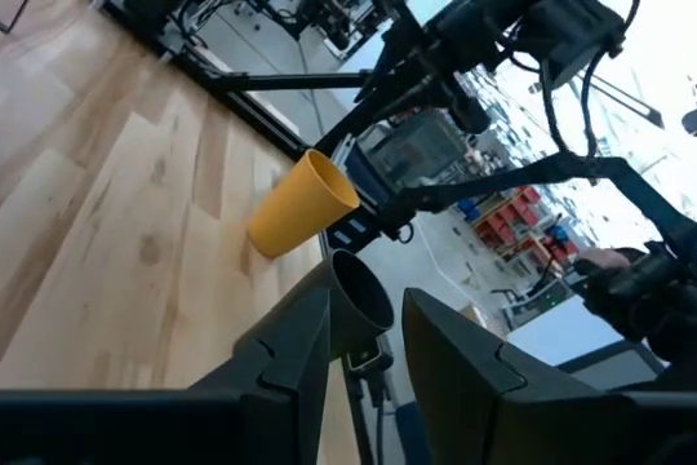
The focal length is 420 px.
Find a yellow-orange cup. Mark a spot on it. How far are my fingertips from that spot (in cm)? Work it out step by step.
Where the fingertips would meet: pixel (373, 309), depth ≈ 11.0 cm
Yellow-orange cup: pixel (302, 204), depth ≈ 46.8 cm
Ahead = object depth - fingertip depth = 46.8 - 11.0 = 35.8 cm
Right of the fingertips ≈ -4.6 cm
Down from the fingertips ≈ -5.4 cm
Distance = √(ahead² + right² + down²) = √(35.8² + (-4.6)² + (-5.4)²) = 36.5 cm
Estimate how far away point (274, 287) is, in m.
0.475
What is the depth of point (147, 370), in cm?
28.8
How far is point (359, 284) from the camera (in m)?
0.365
